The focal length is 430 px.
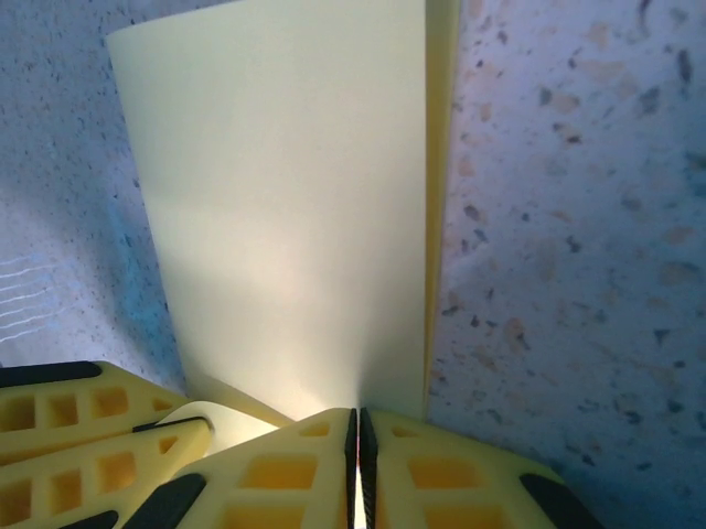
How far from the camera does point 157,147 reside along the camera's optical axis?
0.390 feet

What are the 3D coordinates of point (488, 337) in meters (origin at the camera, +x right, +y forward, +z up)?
(0.021, 0.068, -0.011)

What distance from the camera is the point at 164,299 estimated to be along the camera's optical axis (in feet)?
0.481

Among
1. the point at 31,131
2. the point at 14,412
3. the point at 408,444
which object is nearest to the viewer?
the point at 408,444

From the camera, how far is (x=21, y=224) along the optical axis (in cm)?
25.9

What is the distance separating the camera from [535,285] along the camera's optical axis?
61 mm

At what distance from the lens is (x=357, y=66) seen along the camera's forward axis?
0.069 metres

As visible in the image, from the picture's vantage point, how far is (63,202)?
194mm

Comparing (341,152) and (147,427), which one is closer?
(341,152)

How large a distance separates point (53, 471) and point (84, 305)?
0.411 feet

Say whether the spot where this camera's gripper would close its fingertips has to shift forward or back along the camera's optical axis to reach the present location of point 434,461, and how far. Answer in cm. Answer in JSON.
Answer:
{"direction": "back", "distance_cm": 2.4}

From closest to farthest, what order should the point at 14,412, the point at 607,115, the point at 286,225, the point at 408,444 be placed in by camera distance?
the point at 607,115 → the point at 408,444 → the point at 286,225 → the point at 14,412

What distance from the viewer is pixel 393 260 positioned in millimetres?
75

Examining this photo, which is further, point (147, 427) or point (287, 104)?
point (147, 427)

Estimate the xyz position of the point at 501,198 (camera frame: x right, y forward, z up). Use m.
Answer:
(0.021, 0.061, 0.010)

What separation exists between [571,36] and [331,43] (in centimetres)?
3.8

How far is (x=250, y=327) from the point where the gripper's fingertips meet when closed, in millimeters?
40

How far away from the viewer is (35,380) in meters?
0.125

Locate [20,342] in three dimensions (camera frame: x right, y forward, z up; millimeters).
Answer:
(-301, 384, -66)

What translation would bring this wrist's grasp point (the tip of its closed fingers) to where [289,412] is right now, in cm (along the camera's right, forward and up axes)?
(-1.8, 1.9, -0.3)

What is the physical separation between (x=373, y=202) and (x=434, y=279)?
0.017 meters

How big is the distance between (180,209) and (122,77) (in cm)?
4.2

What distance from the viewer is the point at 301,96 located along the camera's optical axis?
0.258 feet

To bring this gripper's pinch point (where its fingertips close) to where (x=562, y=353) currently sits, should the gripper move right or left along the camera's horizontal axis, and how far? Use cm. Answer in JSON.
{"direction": "right", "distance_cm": 2.8}

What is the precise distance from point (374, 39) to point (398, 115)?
0.012m

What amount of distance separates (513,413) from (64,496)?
0.116m
